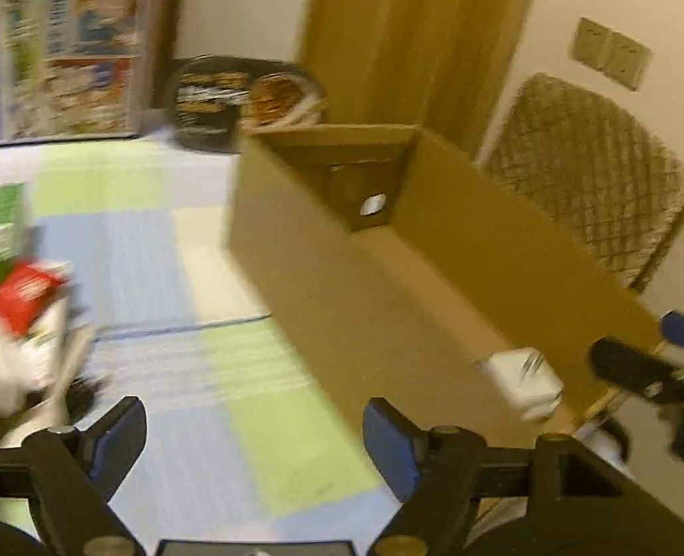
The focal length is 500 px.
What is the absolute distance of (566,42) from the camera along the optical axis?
0.835 meters

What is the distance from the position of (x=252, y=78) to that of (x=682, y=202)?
2.181ft

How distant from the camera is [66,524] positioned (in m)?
0.058

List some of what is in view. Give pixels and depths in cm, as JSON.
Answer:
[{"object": "dark food tray", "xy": [243, 105], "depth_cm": 59.4}, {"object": "tall blue printed box", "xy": [36, 61], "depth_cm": 45.9}, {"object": "white block", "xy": [524, 385], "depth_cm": 37.2}, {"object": "long open cardboard box", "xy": [320, 262], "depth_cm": 32.7}]

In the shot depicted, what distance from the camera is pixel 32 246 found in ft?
1.289

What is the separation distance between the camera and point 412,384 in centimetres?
27.4

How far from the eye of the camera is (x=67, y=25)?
0.451m

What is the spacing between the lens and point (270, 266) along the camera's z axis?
1.263ft

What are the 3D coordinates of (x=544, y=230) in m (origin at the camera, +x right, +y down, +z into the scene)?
(0.178, -0.041, 0.409)

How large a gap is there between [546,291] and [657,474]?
648 millimetres

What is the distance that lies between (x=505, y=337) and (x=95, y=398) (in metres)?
0.367

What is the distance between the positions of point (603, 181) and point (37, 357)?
2.779 ft

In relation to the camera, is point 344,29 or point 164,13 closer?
point 344,29

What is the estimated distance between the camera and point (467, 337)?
18.35 inches

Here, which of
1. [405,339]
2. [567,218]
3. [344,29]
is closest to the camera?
[405,339]

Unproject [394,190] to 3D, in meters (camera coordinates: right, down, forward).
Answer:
(0.059, -0.096, 0.544)

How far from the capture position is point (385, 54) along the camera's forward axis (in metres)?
0.811
